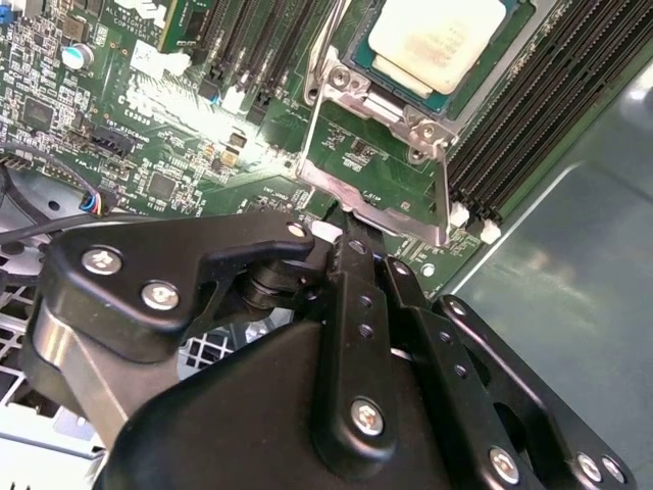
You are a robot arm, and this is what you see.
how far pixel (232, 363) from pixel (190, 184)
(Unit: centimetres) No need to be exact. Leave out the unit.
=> 15
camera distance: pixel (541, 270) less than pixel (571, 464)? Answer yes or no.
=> no
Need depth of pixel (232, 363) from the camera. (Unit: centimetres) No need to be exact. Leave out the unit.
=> 7
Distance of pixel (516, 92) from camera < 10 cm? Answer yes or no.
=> no
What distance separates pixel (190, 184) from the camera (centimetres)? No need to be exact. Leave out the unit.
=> 20
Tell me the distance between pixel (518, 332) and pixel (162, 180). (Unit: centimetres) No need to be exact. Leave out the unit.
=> 18
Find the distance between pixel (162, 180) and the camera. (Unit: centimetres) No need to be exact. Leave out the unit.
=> 19
